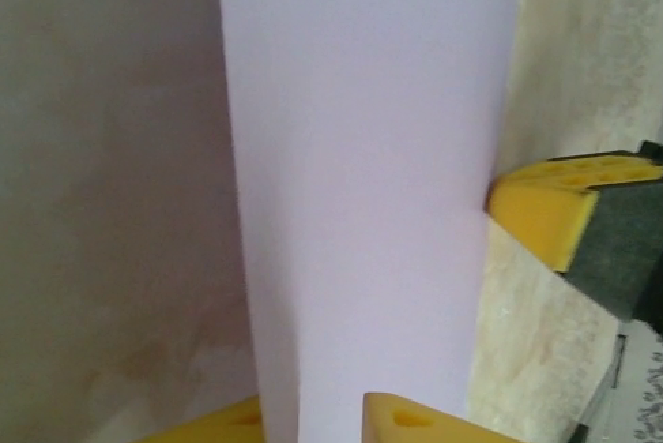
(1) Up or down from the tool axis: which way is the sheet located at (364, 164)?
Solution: Up.
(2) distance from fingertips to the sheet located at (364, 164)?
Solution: 7.1cm.
